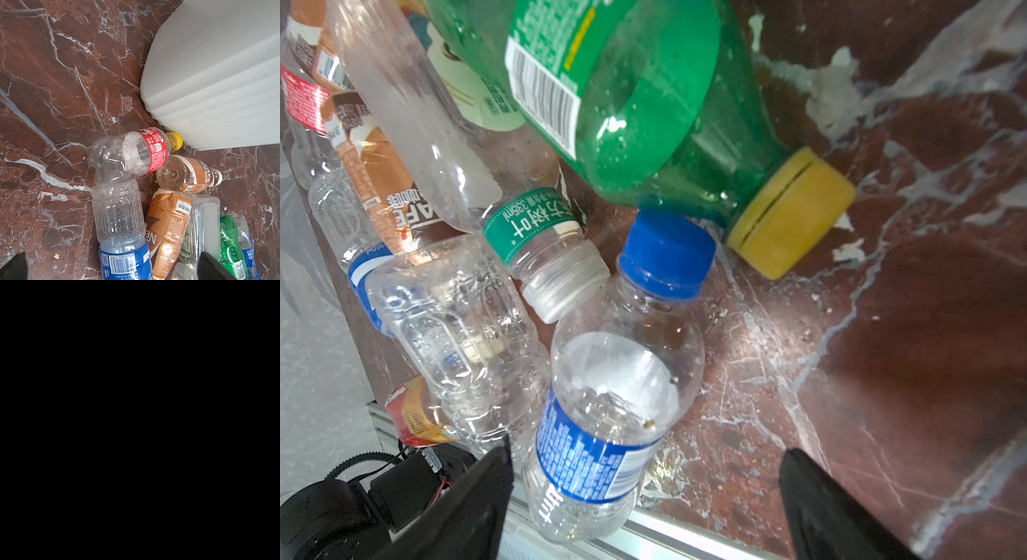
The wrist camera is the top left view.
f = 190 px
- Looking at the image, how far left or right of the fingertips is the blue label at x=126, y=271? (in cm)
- My estimate is 1.8 centimetres to the right.
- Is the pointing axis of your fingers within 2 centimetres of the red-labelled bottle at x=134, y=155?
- No
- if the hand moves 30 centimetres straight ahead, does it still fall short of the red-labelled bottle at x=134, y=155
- No
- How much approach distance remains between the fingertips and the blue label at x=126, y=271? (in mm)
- 74 millimetres forward.
